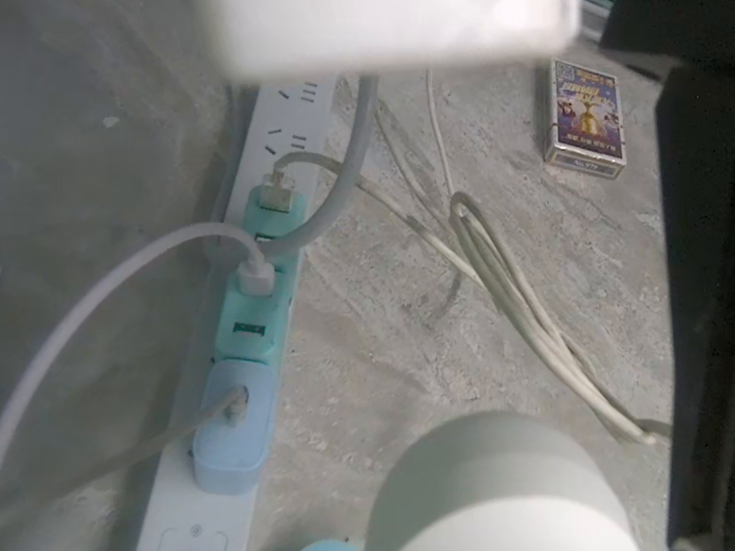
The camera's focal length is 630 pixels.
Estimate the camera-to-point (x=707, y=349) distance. around 0.088 meters
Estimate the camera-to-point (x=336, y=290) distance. around 0.386 meters
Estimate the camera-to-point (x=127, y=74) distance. around 0.437 meters
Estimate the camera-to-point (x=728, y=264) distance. around 0.083 meters
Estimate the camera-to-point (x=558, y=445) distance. around 0.086 meters
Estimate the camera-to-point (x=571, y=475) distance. around 0.082 meters
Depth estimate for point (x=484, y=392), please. around 0.368 meters
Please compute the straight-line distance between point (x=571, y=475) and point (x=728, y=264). around 0.036 meters
